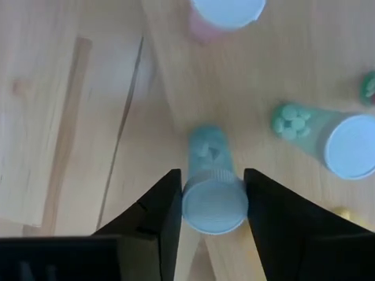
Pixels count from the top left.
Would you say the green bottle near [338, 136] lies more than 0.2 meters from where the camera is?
Nope.
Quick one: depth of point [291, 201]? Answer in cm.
7.5 centimeters.
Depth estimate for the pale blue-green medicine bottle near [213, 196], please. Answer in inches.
3.8 inches.
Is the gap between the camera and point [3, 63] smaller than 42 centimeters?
Yep.
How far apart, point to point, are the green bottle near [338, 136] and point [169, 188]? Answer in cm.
6.5 centimeters.
